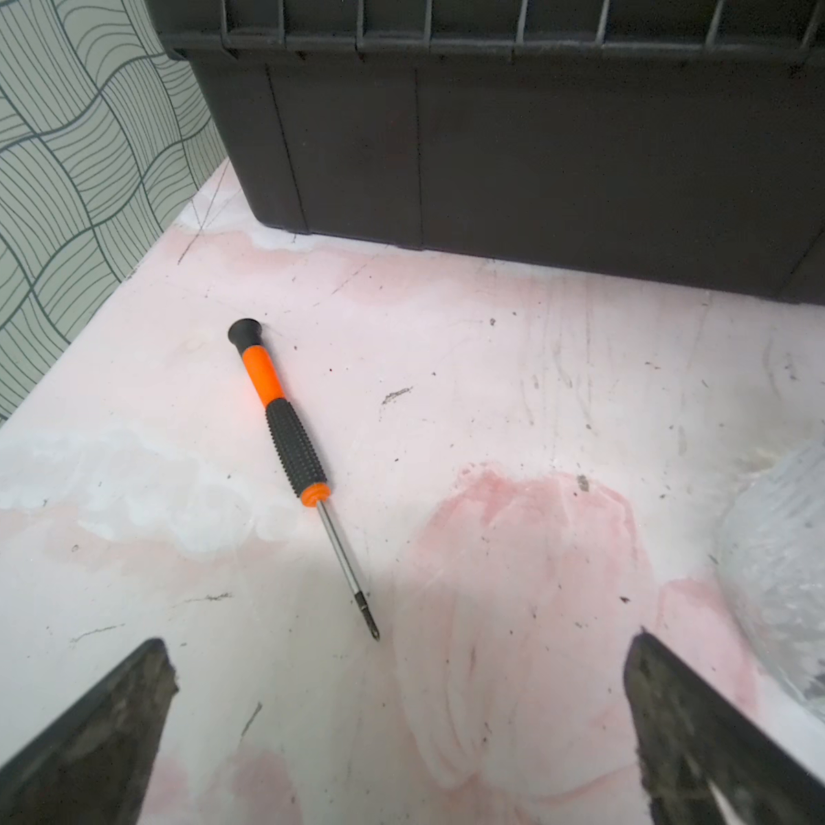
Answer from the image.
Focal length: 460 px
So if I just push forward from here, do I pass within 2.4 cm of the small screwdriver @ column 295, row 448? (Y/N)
N
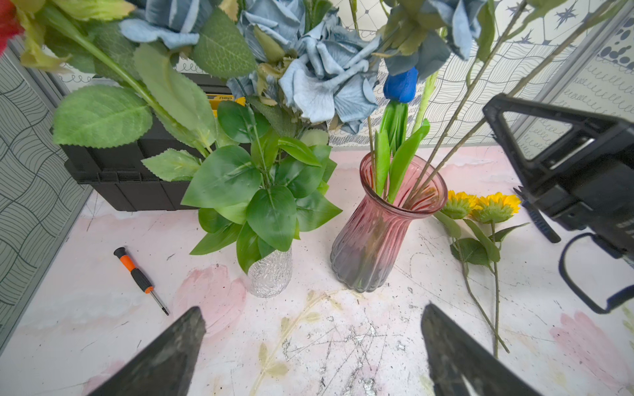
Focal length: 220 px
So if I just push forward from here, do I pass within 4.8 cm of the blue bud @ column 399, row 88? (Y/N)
N
